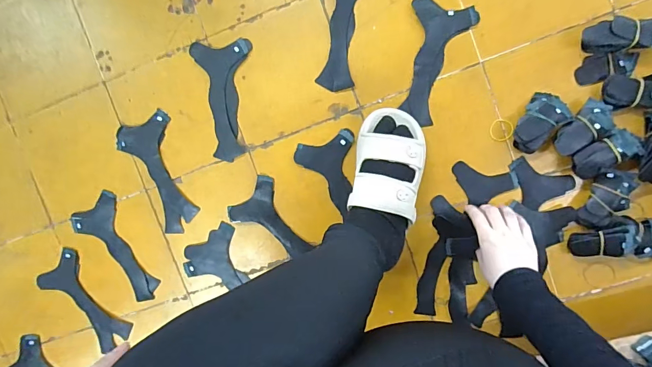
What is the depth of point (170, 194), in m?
0.645
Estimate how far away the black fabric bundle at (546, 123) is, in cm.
56.9
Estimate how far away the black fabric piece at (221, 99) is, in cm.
62.7
